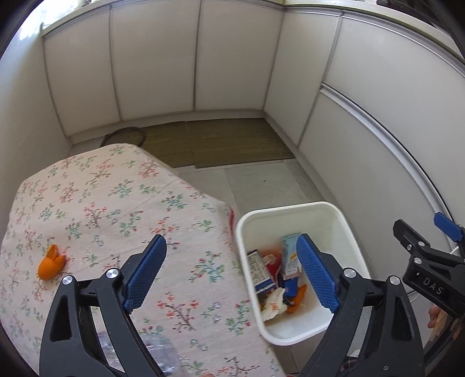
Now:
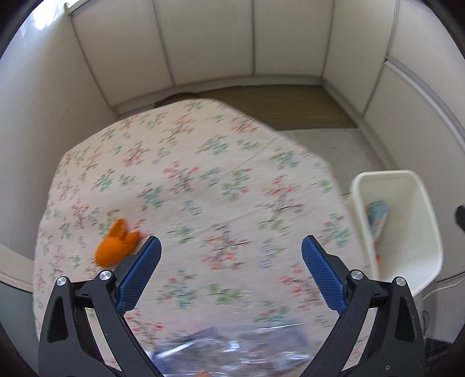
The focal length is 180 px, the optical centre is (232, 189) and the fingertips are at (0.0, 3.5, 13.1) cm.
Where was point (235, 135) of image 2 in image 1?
[140, 180]
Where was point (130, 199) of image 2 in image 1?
[61, 230]
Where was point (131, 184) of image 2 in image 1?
[62, 218]
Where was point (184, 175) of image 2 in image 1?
[96, 214]
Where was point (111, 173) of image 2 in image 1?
[51, 207]
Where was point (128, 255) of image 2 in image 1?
[59, 272]
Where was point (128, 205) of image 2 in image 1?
[59, 235]
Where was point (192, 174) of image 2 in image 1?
[101, 214]
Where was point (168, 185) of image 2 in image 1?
[85, 221]
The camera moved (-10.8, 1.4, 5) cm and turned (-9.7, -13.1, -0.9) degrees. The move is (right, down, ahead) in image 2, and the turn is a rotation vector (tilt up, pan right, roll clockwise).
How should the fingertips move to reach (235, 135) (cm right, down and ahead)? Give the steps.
Same point in image 1: (140, 180)
Lens distortion: too large to triangulate
Depth by eye ≈ 29.0 cm
Right of the camera ≈ 0.6 cm
Down from the camera ≈ -9.0 cm
From the fingertips = (right, down, depth) - fingertips = (0.6, -9.0, 29.0) - (0.0, 3.5, 13.1) = (0.6, -12.5, 15.9) cm
Is that point where the fingertips would close? no
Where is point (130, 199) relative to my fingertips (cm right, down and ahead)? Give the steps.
Same point in image 1: (61, 230)
Lens distortion: too large to triangulate
Depth by eye ≈ 23.0 cm
Right of the camera ≈ -14.7 cm
Down from the camera ≈ 1.4 cm
From the fingertips = (right, down, depth) - fingertips = (-14.7, 1.4, 23.0) - (0.0, 3.5, 13.1) = (-14.7, -2.1, 9.9) cm
Is that point where the fingertips would close? no
